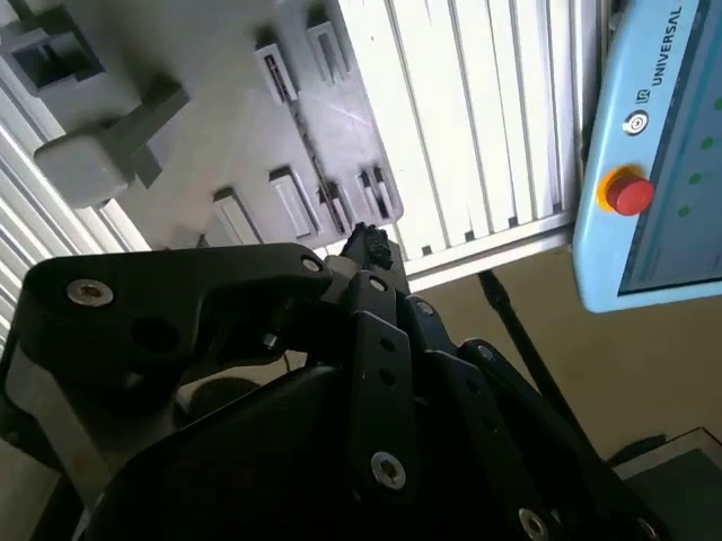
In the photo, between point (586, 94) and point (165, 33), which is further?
point (586, 94)

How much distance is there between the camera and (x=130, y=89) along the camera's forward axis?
0.976 ft

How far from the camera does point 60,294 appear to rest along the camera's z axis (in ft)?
0.221

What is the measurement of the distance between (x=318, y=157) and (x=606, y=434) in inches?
82.09

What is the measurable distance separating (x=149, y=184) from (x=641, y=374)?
194.5cm

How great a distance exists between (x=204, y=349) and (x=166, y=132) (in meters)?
0.274

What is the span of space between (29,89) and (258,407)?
0.286 meters

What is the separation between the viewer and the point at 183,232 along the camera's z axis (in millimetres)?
360

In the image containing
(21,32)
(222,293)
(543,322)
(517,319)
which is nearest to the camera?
(222,293)

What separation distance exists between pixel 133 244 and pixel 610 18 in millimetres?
393

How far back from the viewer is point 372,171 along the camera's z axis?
13.60 inches

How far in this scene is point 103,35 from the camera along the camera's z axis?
0.279 m

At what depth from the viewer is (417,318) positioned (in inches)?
4.52

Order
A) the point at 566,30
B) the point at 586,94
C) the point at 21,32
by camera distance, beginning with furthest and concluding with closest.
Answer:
1. the point at 586,94
2. the point at 566,30
3. the point at 21,32

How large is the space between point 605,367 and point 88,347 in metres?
1.918

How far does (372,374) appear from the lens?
8.0 centimetres

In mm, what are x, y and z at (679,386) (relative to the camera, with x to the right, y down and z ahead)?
(1291, 470, 1781)

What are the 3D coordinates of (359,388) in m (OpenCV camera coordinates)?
(0.000, 0.020, 0.075)

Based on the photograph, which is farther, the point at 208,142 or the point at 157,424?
the point at 208,142

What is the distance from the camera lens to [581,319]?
1.537 m

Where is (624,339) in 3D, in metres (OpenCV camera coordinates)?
(0.957, 0.254, 1.601)

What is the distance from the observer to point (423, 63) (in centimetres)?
31.3

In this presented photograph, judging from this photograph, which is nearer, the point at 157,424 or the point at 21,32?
the point at 157,424
